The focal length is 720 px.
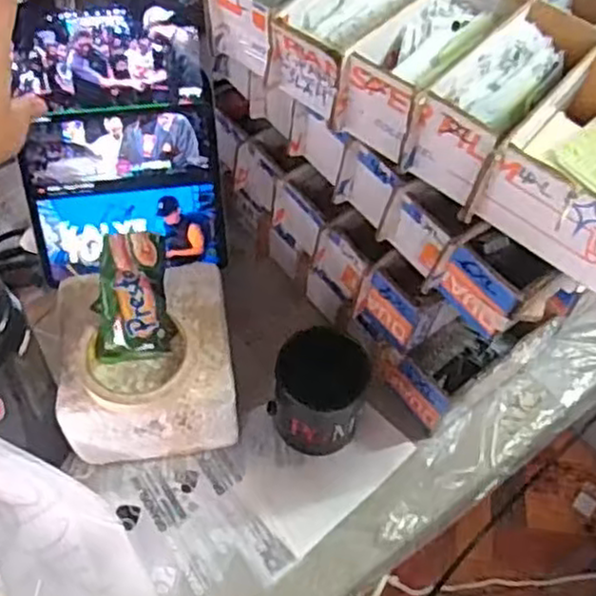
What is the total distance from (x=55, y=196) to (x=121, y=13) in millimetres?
161

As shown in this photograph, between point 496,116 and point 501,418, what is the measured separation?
315 mm

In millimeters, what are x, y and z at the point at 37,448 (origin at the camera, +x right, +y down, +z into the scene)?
(-225, 130, 634)

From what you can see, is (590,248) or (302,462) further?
(302,462)

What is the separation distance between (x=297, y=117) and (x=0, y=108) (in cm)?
26.0

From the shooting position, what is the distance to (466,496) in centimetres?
65.9

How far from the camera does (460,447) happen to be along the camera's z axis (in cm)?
68.4

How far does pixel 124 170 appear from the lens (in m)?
0.61

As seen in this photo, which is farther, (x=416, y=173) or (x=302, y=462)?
(x=302, y=462)

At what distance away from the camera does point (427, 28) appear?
0.55m

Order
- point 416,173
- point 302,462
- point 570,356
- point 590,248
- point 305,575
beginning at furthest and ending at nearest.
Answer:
point 570,356 → point 302,462 → point 305,575 → point 416,173 → point 590,248

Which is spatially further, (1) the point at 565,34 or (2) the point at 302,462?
(2) the point at 302,462

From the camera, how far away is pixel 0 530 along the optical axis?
609 millimetres

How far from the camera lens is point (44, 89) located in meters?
0.57

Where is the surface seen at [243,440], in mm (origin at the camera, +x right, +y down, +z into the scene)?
(-51, 134, 682)

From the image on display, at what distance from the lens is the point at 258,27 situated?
0.56 m

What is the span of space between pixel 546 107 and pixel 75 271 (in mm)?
418

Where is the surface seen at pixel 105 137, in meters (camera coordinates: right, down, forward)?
(-0.157, -0.132, 0.594)

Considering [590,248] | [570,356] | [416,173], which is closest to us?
[590,248]

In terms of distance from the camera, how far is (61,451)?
648 millimetres

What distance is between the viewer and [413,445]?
682 mm

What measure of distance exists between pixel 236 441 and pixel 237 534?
0.262ft

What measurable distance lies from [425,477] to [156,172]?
1.186 ft
